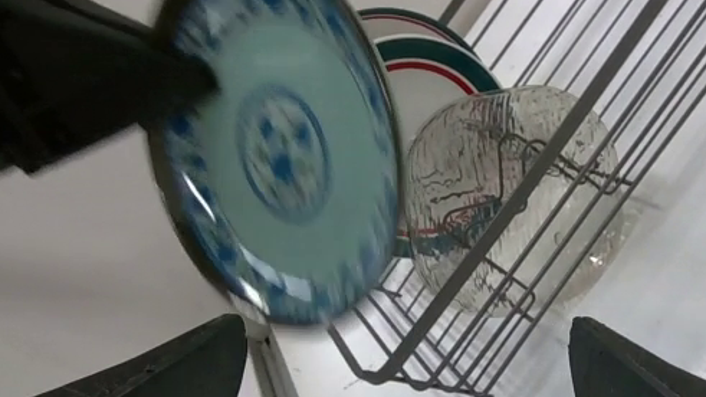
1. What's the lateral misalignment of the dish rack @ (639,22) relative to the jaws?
The left-right offset of the dish rack with respect to the end effector is 0.117 meters right.
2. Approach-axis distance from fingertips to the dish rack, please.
The forward distance from the fingertips along the approach axis to the dish rack is 0.206 meters.
